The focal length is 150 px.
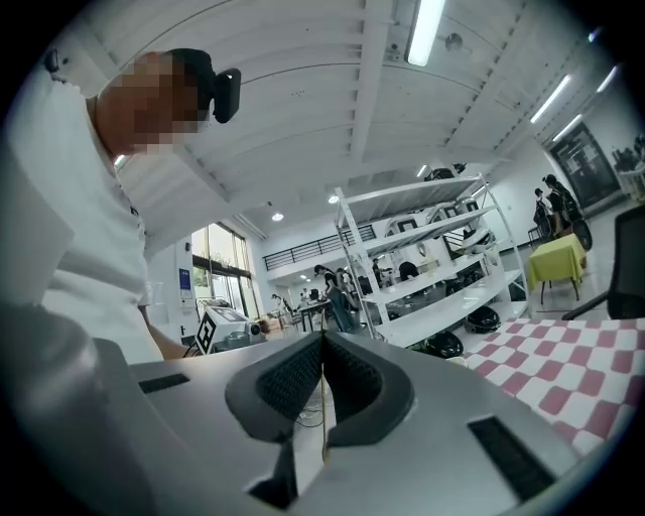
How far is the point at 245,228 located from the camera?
6.215 meters

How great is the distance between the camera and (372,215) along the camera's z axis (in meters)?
1.689

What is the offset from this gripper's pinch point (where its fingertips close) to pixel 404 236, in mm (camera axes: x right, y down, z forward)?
(654, -221, 1037)

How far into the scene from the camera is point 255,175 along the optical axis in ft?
6.088

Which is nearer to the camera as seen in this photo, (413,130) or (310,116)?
(310,116)

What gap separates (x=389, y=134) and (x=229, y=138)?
2.053 m

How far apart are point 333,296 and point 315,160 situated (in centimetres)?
252.9

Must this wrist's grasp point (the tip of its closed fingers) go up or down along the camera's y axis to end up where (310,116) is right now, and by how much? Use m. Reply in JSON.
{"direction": "up", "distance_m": 1.562}

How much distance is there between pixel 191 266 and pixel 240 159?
2856 mm

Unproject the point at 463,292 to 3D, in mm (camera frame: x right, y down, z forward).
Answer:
(1696, 435, 1464)

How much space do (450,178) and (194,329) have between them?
16.089ft

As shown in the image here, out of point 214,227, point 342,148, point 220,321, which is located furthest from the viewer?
point 214,227

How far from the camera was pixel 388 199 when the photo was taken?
54.59 inches

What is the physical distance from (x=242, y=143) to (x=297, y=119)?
661mm

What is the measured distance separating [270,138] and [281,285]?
6.317 m

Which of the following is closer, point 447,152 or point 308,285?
point 447,152

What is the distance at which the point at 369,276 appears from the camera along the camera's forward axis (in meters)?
1.093

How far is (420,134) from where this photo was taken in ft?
5.799

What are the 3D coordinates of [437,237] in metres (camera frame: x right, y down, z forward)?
(1.524, -0.266, 1.770)

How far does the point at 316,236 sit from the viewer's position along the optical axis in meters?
7.122

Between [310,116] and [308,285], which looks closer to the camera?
[310,116]

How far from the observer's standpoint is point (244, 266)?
238.89 inches

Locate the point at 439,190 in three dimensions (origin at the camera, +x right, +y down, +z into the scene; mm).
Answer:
(1369, -784, 1474)

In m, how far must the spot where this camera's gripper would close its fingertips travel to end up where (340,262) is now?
7.440

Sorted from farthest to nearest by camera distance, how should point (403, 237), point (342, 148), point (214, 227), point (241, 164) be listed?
point (214, 227), point (342, 148), point (241, 164), point (403, 237)

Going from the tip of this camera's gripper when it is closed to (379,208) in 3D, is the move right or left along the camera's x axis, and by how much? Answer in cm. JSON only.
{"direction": "right", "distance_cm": 60.0}

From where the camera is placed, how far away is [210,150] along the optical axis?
124.2 cm
